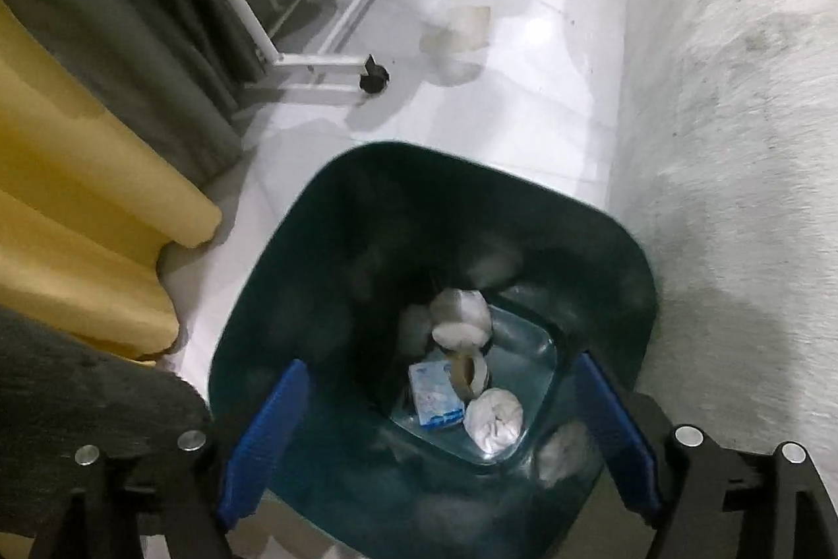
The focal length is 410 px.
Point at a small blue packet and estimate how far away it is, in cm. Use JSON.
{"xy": [438, 406], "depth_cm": 43.3}
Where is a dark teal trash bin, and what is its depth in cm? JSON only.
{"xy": [391, 225], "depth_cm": 33.3}
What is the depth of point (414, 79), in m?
0.653
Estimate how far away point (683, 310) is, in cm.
14.5
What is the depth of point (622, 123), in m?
0.393
